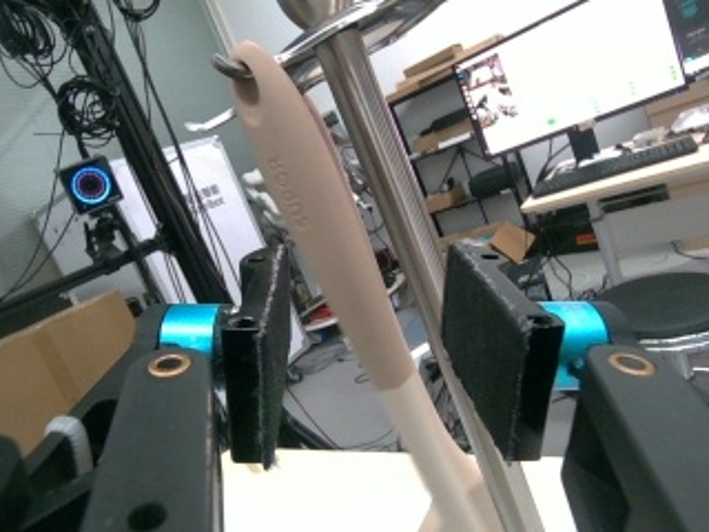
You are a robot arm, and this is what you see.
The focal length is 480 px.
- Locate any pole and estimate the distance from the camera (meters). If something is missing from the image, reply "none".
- x=382, y=167, 0.2 meters
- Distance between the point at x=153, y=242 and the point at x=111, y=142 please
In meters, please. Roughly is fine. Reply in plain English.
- The point at x=153, y=242 and the point at x=111, y=142 sit about 0.4 meters from each other.
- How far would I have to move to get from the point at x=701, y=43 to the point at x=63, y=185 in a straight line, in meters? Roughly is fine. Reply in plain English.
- The Euclidean distance from the point at x=701, y=43 to the point at x=63, y=185 measures 1.8 meters.
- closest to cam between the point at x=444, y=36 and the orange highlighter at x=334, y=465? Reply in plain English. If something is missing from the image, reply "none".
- none
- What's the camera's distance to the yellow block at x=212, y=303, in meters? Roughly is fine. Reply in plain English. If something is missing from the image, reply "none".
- none
